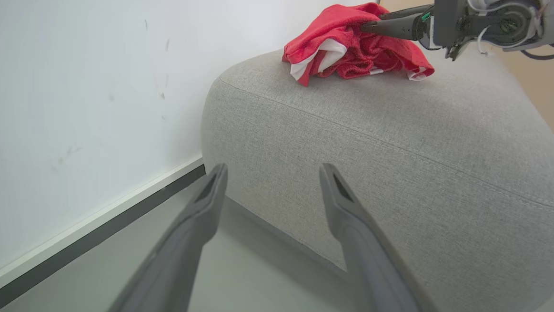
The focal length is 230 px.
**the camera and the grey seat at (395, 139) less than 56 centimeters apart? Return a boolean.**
true

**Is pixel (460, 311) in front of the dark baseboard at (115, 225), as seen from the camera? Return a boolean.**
true

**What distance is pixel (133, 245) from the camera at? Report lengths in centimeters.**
44.8 centimeters

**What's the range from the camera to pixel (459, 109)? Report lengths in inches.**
11.6 inches

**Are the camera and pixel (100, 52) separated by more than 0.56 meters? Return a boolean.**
false

